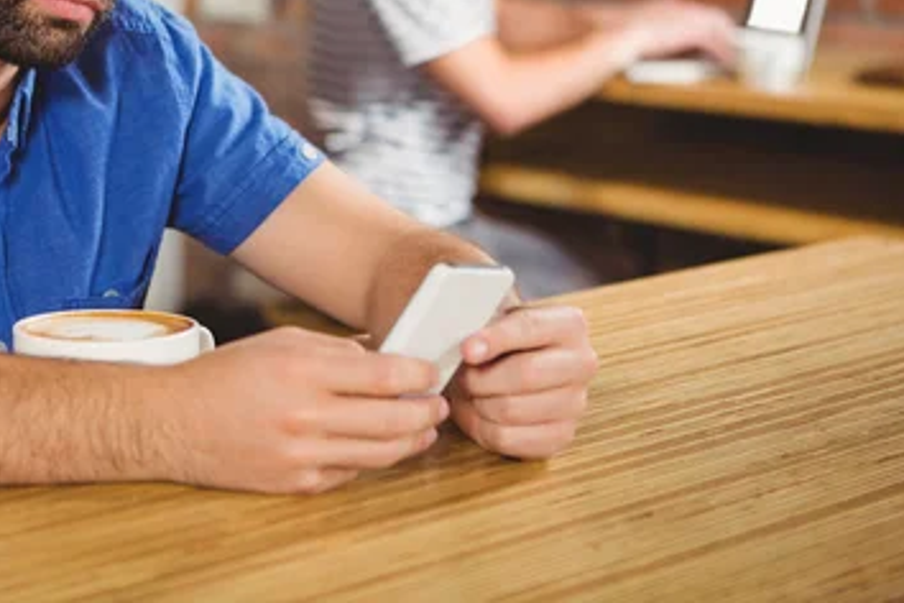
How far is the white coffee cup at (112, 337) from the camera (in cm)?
116.1
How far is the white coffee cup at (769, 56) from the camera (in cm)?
275.0
